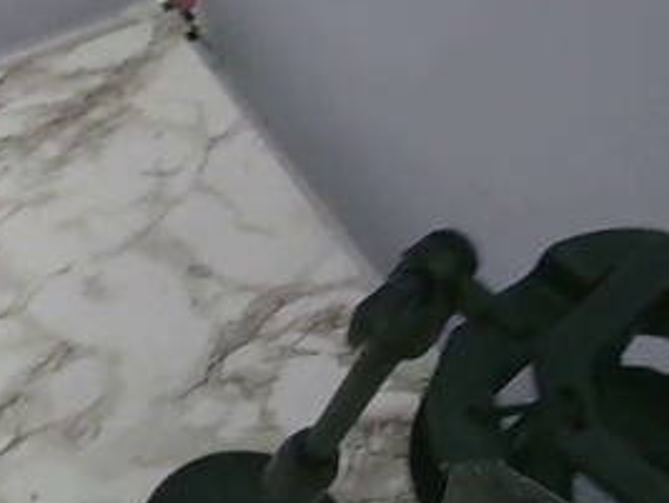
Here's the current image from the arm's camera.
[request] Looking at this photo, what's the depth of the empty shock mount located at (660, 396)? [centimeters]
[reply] Approx. 25.9 centimeters.
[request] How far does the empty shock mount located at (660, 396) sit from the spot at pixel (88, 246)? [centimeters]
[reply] Approx. 36.5 centimeters.
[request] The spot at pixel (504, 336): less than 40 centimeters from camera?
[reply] Yes.
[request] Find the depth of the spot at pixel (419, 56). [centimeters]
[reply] Approx. 53.6 centimeters.
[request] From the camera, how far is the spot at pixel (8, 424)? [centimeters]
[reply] Approx. 47.9 centimeters.
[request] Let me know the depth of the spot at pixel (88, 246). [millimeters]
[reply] Approx. 547 millimeters.
